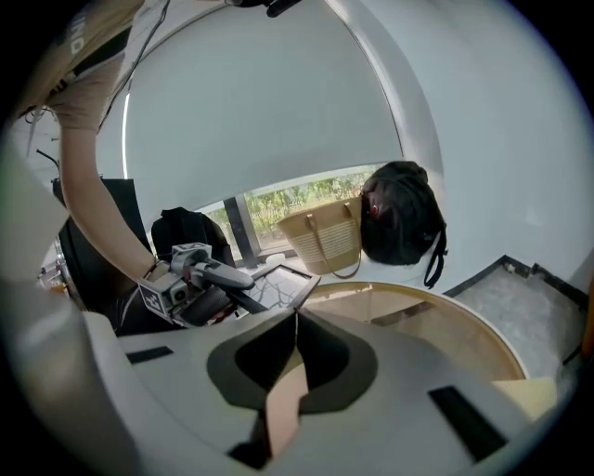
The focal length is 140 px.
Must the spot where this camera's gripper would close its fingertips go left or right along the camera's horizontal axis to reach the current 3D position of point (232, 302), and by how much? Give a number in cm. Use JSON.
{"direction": "left", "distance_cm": 10.3}

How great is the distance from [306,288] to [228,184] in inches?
23.18

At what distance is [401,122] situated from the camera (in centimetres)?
46.6

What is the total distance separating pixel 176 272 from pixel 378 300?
0.454 m

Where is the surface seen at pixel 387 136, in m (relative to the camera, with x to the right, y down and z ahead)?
(0.421, -0.476, 0.507)

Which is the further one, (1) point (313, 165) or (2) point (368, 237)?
(1) point (313, 165)

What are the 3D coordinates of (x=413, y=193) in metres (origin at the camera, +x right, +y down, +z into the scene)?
(0.306, -0.116, 0.301)

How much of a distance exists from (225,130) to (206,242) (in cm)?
52.3

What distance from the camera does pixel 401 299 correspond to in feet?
0.941

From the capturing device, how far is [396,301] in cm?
29.4

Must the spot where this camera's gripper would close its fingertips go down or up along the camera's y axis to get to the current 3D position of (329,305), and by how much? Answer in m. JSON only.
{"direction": "down", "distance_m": 0.138}

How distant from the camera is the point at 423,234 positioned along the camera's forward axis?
34.8 centimetres

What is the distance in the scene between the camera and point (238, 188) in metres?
0.595

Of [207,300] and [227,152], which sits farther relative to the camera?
[227,152]

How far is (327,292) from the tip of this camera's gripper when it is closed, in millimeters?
303

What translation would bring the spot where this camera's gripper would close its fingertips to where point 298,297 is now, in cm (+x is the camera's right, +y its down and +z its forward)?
(0.8, 4.7, 11.5)

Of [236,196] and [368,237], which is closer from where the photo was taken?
[368,237]

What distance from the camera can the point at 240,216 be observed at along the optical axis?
67.3 cm

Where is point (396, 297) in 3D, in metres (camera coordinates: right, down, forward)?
(0.251, 0.153, 0.296)

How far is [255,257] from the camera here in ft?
2.480

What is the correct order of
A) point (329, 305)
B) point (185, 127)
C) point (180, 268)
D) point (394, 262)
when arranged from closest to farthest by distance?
point (180, 268)
point (329, 305)
point (394, 262)
point (185, 127)

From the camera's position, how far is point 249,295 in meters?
0.210

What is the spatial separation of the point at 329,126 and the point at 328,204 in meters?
0.366

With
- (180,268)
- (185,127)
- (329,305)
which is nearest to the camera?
(180,268)

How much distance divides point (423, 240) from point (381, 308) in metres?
0.263

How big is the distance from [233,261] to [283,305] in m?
0.457

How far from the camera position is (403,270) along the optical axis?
18.19 inches
